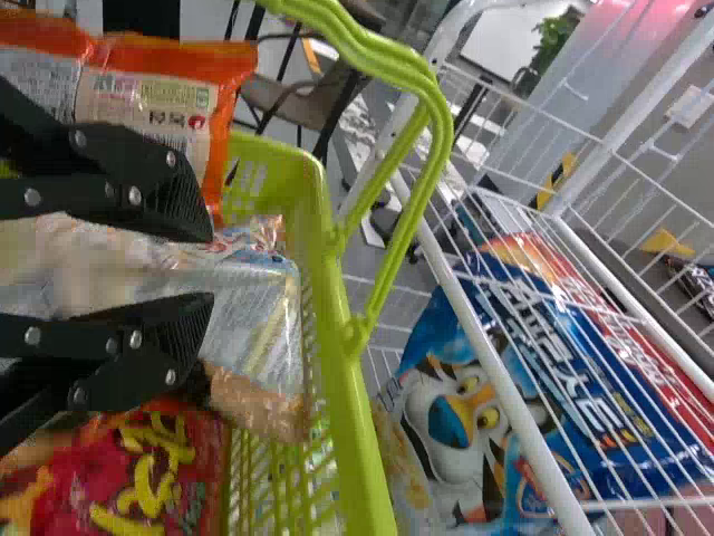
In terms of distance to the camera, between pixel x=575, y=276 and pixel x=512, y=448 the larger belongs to pixel x=575, y=276.
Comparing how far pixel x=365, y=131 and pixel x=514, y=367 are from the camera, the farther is pixel x=365, y=131.
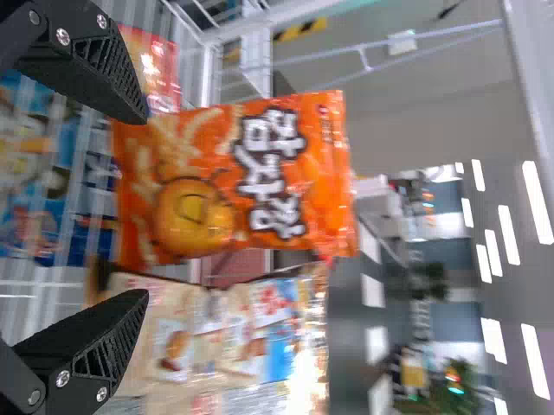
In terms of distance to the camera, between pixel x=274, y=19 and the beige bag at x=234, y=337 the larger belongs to pixel x=274, y=19.
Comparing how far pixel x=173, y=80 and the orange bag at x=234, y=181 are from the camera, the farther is pixel x=173, y=80.
